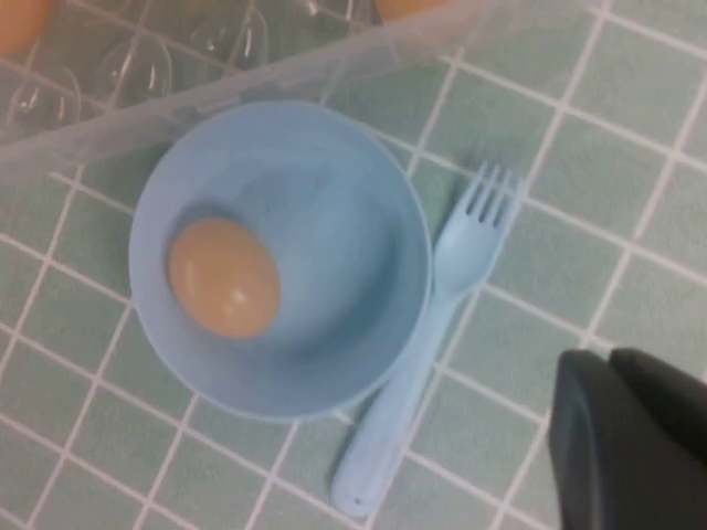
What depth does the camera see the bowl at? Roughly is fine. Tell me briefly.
Depth: 30 centimeters.
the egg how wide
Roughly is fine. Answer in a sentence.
That'd be about 4 centimeters.
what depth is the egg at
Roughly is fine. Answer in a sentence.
It's 27 centimeters away.
